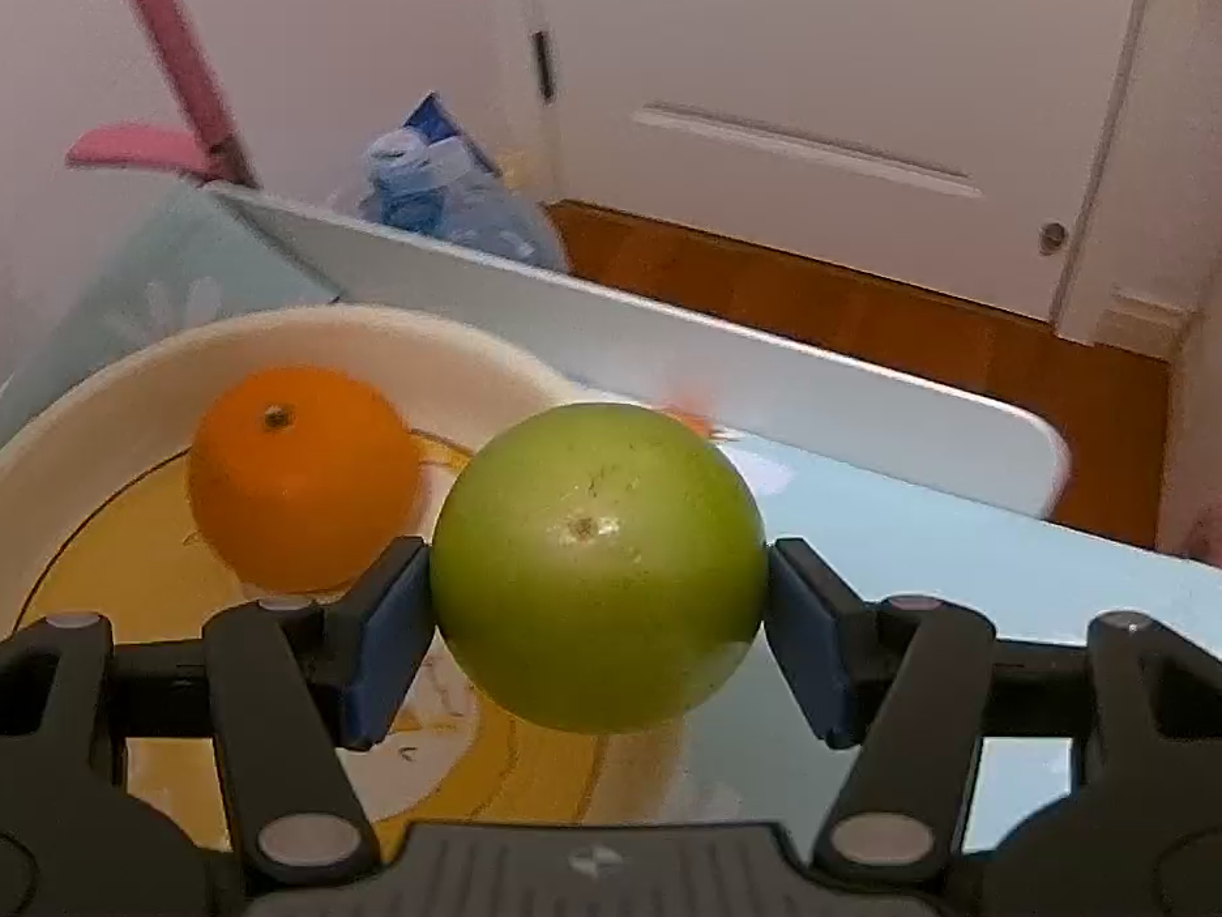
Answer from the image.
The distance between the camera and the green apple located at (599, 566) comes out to 0.116 meters.
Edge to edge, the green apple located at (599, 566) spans 0.044 meters.
